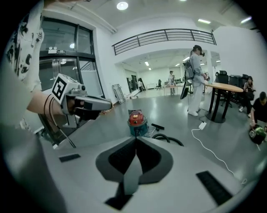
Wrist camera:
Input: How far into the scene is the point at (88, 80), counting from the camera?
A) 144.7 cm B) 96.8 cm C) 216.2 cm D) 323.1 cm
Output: C) 216.2 cm
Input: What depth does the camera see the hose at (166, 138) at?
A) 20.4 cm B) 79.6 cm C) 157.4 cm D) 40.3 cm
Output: B) 79.6 cm
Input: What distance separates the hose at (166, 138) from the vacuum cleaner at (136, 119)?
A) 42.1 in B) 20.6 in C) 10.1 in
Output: B) 20.6 in
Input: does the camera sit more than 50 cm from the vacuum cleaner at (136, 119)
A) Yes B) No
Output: A) Yes
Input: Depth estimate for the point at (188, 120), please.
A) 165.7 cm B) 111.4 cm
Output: B) 111.4 cm
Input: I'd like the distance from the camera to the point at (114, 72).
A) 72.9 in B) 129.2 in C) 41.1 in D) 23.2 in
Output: B) 129.2 in
